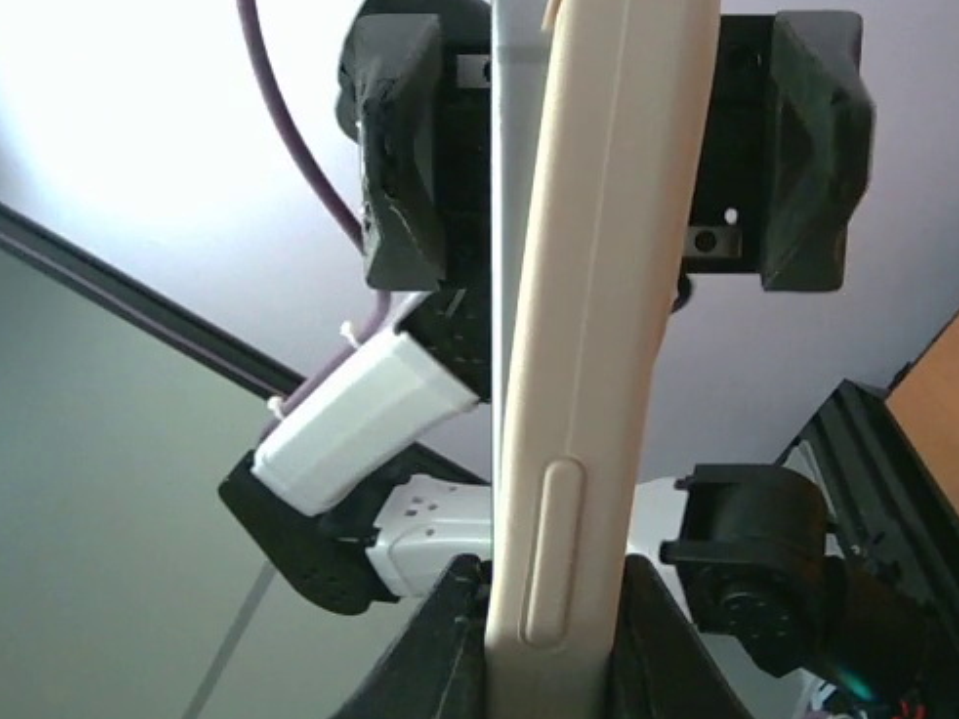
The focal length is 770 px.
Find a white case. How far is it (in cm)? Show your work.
Location: (633, 2)
Edge pixels: (514, 341), (655, 356)
Apparent span = √((655 - 514)² + (356 - 341)²) = 142 px
Actual span ≈ 1.2 cm
Depth = focal length · actual span / apparent span = 770 · 1.2 / 142 = 6.5 cm
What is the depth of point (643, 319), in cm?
6.3
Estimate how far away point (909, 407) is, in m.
0.57
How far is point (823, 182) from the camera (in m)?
0.13
